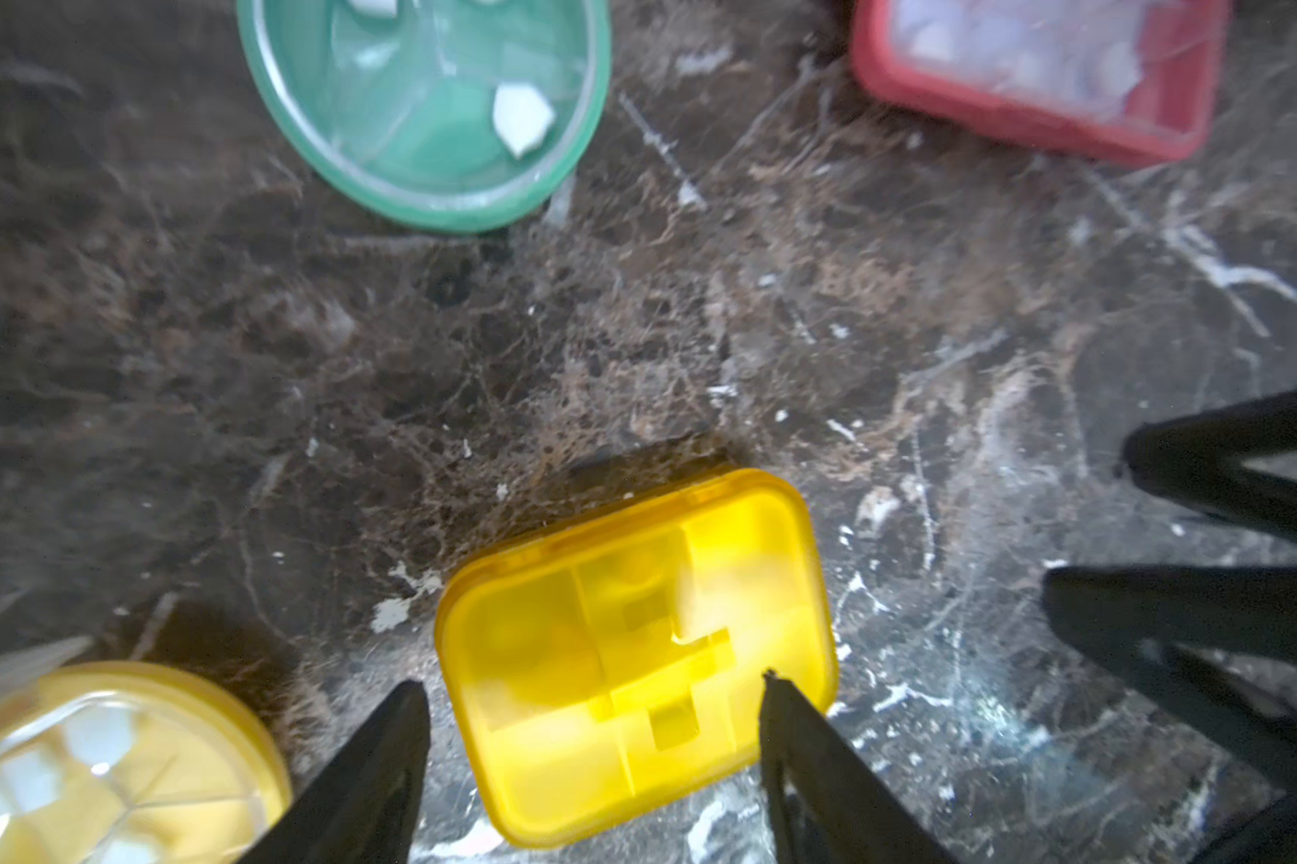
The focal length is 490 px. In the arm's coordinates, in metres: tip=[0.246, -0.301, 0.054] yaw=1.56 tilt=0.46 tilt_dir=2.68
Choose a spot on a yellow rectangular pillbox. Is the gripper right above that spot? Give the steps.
Yellow rectangular pillbox: pixel (635, 653)
Going straight down, the gripper lands at: (570, 650)
Offset right in the image ~ 0.016 m
Offset up in the image ~ -0.002 m
Image right, in the arm's axes = (cos(yaw), sin(yaw)) = (cos(1.56), sin(1.56)) = (0.011, 1.000)
Image up, in the arm's axes = (-sin(yaw), cos(yaw)) = (-1.000, 0.011)
Move = offset right * image right + offset up * image up = 0.016 * (0.011, 1.000) + (-0.002) * (-1.000, 0.011) = (0.002, 0.016) m
New position = tip + move = (0.246, -0.301) + (0.002, 0.016) = (0.248, -0.285) m
Length of the move = sqrt(0.002**2 + 0.016**2) = 0.016 m
Lined up (within 0.02 m)? 0.016 < 0.02, so yes
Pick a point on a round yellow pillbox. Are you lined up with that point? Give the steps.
Round yellow pillbox: pixel (89, 769)
Going straight down, the gripper lands at: (570, 650)
Offset right in the image ~ -0.109 m
Offset up in the image ~ -0.021 m
Image right, in the arm's axes = (cos(yaw), sin(yaw)) = (cos(1.56), sin(1.56)) = (0.011, 1.000)
Image up, in the arm's axes = (-sin(yaw), cos(yaw)) = (-1.000, 0.011)
Move = offset right * image right + offset up * image up = -0.109 * (0.011, 1.000) + (-0.021) * (-1.000, 0.011) = (0.020, -0.109) m
New position = tip + move = (0.246, -0.301) + (0.020, -0.109) = (0.266, -0.410) m
Length of the move = sqrt(0.020**2 + (-0.109)**2) = 0.111 m
Lined up (within 0.02 m)? 0.111 >= 0.02, so no
